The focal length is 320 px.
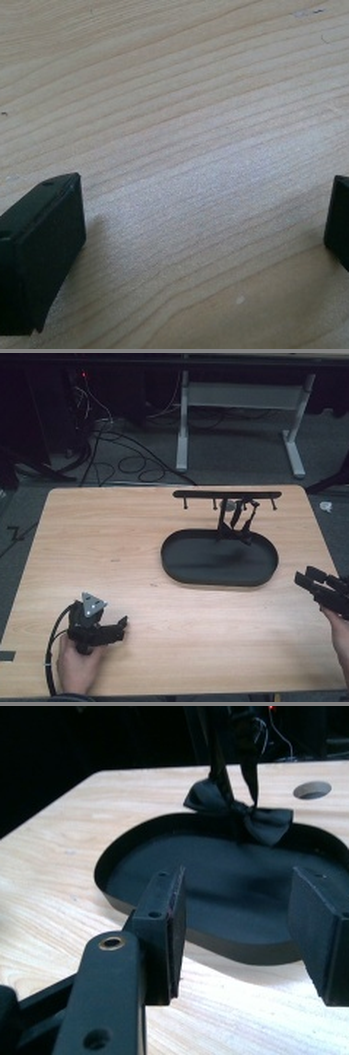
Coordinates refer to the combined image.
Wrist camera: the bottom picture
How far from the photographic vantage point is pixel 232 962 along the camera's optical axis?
257mm

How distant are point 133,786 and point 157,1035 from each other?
19.83 inches

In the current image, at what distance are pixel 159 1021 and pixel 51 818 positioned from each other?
0.52 meters

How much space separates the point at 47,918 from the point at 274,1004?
0.29m

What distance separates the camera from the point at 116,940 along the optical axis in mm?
72

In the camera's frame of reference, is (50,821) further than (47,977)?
Yes

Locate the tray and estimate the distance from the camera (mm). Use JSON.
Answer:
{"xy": [224, 886], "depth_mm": 323}

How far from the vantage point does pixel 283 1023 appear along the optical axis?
0.21 meters

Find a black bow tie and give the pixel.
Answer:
(242, 814)

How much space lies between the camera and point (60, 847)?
53.9cm

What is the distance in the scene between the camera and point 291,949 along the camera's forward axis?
0.734ft

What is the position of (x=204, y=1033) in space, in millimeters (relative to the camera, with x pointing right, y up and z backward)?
(22, -109, -223)

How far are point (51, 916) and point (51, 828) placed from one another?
0.26 meters

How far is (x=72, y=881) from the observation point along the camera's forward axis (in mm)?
447

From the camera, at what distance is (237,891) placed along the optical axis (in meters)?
0.31

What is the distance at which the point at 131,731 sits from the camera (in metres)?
1.53

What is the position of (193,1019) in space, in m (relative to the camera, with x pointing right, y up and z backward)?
(0.015, -0.103, -0.234)

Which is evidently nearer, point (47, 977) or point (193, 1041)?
point (193, 1041)

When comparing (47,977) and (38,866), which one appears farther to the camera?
(38,866)
